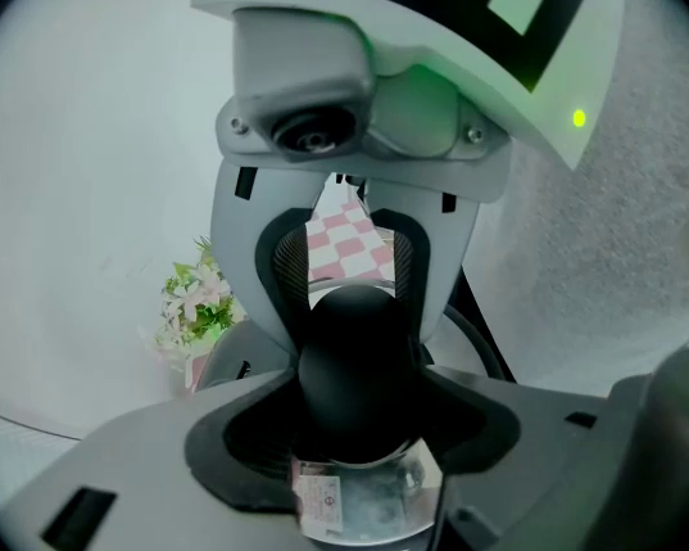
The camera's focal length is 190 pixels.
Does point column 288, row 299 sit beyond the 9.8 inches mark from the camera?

no

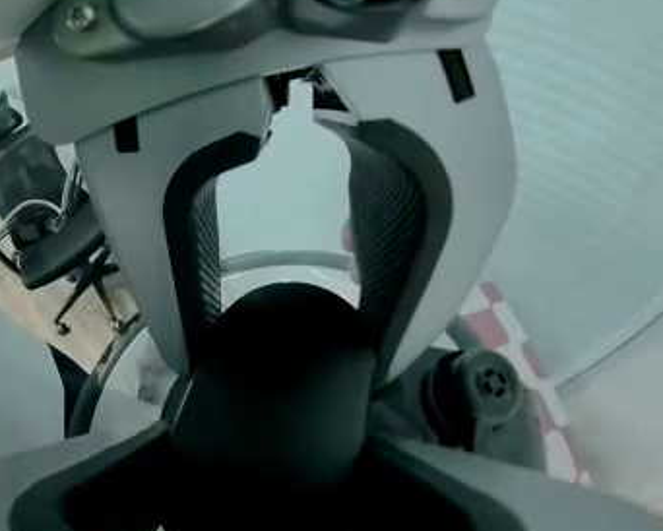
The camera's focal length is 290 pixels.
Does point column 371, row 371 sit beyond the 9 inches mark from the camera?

no

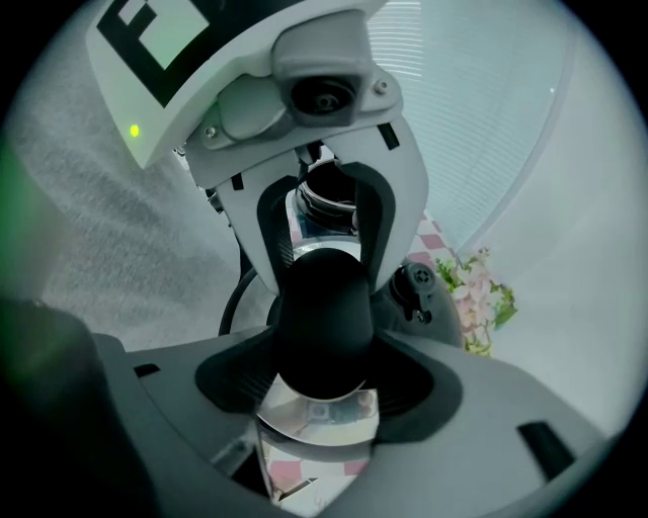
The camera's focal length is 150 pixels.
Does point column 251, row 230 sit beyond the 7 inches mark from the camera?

no

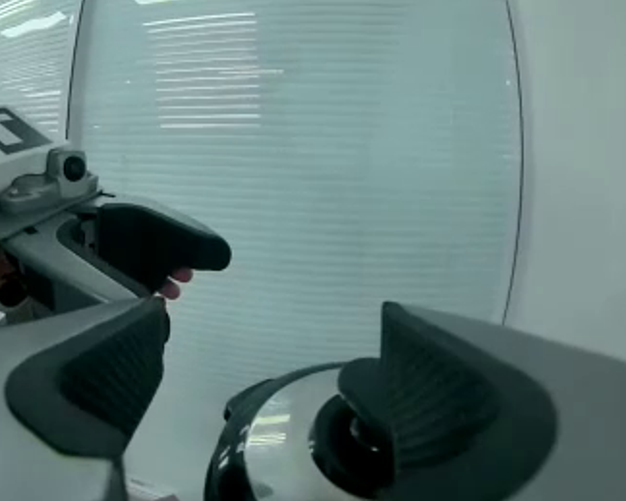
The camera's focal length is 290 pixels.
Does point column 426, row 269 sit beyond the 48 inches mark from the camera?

no

